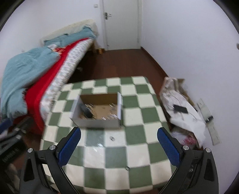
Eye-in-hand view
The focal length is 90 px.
Q1. The cardboard box at [97, 113]: how wide? In cm, please. A rough figure will do. Leave out the unit.
A1. 13

Q2. What's the spatial distance between the cardboard box at [97, 113] and the checked table at [134, 119]? In cm, please. A rough figure will do. Leave out the unit.
A2. 16

